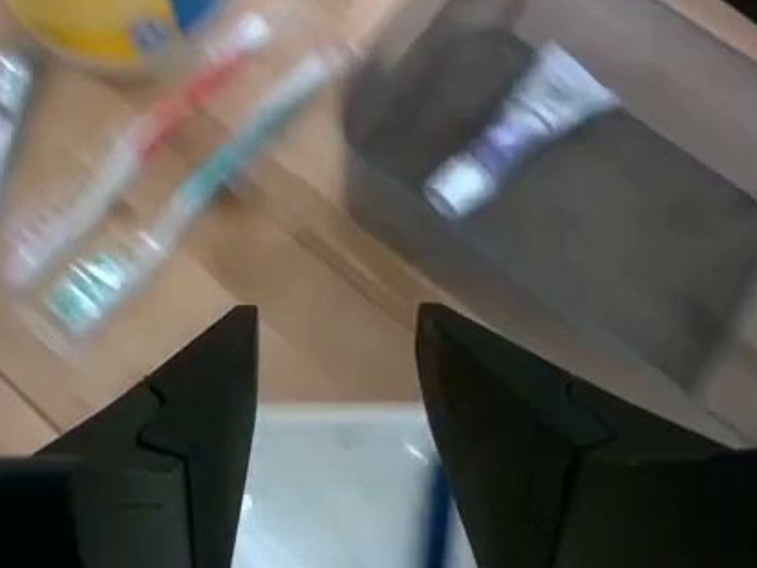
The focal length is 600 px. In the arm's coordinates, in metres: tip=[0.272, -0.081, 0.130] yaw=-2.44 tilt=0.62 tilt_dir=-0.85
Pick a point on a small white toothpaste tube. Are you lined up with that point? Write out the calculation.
Small white toothpaste tube: at (558, 99)
Where the gripper would land, going straight down: (323, 370)
Gap right in the image ~ 0.104 m
Gap up in the image ~ 0.117 m
Image right, in the arm's axes = (cos(yaw), sin(yaw)) = (cos(-2.44), sin(-2.44)) = (-0.764, -0.645)
Image up, in the arm's axes = (-sin(yaw), cos(yaw)) = (0.645, -0.764)
Move = gap right * image right + gap up * image up = 0.104 * (-0.764, -0.645) + 0.117 * (0.645, -0.764) = (-0.004, -0.156) m
Goal = tip + move = (0.272, -0.081) + (-0.004, -0.156) = (0.268, -0.237) m
Distance to move = sqrt((-0.004)**2 + (-0.156)**2) = 0.156 m
Lined up (within 0.02 m)? 0.156 >= 0.02, so no
